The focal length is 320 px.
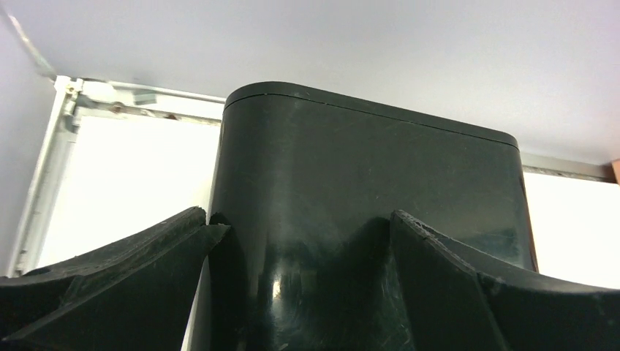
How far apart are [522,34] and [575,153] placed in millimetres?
327

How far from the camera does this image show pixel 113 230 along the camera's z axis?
277mm

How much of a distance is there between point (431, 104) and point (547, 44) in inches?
4.62

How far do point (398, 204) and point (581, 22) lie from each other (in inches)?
9.08

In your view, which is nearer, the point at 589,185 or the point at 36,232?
the point at 36,232

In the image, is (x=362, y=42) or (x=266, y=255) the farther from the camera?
(x=362, y=42)

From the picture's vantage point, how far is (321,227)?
0.138 m

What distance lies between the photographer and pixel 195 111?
0.332 meters

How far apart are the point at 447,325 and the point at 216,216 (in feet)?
0.326

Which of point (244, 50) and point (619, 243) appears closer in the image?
point (244, 50)

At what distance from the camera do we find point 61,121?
0.962ft

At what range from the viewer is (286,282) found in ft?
0.418

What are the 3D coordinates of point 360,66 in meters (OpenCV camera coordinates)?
(0.048, -0.105, 0.293)

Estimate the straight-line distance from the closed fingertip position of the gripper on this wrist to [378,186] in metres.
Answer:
0.041

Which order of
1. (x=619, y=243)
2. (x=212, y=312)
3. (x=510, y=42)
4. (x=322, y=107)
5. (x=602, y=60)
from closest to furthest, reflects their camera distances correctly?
1. (x=212, y=312)
2. (x=322, y=107)
3. (x=510, y=42)
4. (x=602, y=60)
5. (x=619, y=243)

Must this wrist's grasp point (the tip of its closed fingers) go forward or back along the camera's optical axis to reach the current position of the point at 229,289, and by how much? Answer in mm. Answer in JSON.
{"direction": "back", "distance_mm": 22}

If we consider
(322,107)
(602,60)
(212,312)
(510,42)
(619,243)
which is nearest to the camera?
(212,312)

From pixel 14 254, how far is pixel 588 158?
2.381 ft

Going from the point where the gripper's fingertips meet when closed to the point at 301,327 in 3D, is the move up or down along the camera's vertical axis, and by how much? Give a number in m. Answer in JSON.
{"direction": "down", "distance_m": 0.042}

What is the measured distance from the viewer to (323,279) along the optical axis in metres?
0.132

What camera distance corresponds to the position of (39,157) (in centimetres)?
28.7

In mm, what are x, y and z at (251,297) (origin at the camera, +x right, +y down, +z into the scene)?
(-22, 46, 124)

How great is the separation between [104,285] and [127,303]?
0.040 ft

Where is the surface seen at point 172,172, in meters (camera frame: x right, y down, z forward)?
(-0.132, -0.006, 0.305)

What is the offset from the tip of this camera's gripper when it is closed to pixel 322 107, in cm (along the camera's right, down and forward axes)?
(1.2, -5.2, 0.4)

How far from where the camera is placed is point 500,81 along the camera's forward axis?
12.29 inches

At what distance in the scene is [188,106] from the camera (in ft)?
1.085
